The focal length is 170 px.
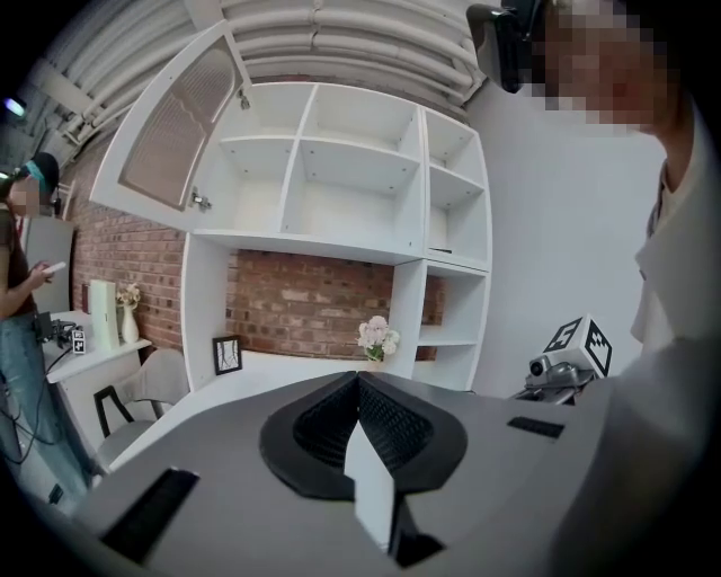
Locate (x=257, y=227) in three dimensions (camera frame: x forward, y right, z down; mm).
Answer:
(602, -406, -246)

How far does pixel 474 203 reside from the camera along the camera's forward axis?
0.565m

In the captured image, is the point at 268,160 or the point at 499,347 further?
the point at 499,347

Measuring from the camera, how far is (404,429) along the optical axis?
0.208 feet

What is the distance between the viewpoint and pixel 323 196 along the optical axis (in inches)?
25.55

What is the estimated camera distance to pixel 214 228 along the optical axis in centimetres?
45.1

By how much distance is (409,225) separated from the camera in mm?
545

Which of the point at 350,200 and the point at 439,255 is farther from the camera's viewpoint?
the point at 350,200

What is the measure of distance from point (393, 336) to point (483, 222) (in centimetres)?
53.8

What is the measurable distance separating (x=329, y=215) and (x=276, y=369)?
675mm

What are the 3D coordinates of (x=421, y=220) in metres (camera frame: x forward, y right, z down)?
(0.471, 0.190, -0.204)

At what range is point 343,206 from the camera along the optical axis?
0.666 metres

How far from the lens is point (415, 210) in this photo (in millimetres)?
505

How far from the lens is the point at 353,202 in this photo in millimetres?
671

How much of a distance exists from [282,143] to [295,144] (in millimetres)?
65

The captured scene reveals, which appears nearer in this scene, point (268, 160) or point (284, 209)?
point (284, 209)

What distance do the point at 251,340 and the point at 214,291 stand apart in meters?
0.292

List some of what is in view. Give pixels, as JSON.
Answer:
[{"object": "cabinet door", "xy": [180, 118]}]
